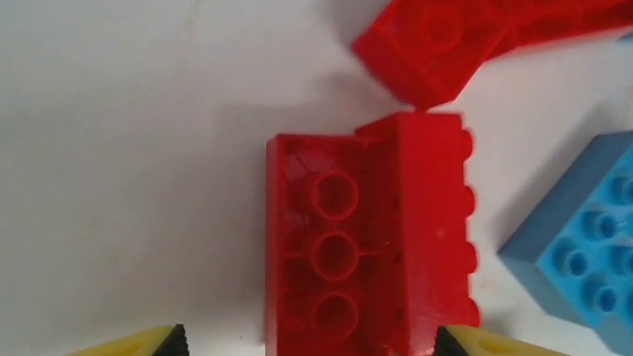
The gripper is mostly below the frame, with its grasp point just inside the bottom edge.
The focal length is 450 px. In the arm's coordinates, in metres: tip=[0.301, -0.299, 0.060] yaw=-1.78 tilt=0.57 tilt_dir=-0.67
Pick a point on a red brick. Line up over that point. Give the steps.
Red brick: pixel (370, 252)
Spot straight below the gripper: (288, 325)
Offset right in the picture ≈ 0.023 m
Offset up in the picture ≈ 0.017 m
Picture right, in the arm's axes = (cos(yaw), sin(yaw)) = (cos(-1.78), sin(-1.78)) = (-0.208, -0.978)
Picture up, in the arm's axes = (-sin(yaw), cos(yaw)) = (0.978, -0.208)
Move = offset right × picture right + offset up × picture up = 0.023 × (-0.208, -0.978) + 0.017 × (0.978, -0.208) = (0.012, -0.026) m
New position = tip + move = (0.301, -0.299) + (0.012, -0.026) = (0.313, -0.325) m
Length of the move = √(0.012² + (-0.026)²) = 0.029 m
Lined up before the move (within 0.02 m)? 0.029 ≥ 0.02, so no
